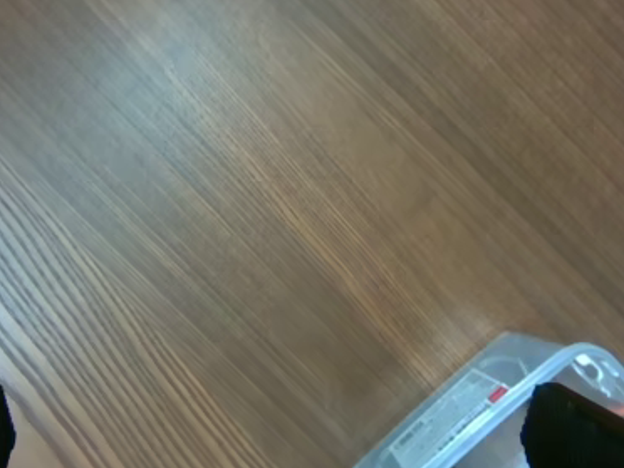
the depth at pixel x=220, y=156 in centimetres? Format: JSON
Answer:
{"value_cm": 39}
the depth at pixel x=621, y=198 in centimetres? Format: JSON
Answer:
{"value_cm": 43}
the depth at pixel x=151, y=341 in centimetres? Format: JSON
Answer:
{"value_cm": 39}
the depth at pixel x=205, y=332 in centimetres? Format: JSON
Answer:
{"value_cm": 39}
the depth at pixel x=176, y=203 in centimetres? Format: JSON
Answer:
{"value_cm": 39}
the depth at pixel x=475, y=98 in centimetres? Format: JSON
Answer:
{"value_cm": 41}
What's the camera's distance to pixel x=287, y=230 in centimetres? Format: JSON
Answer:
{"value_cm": 40}
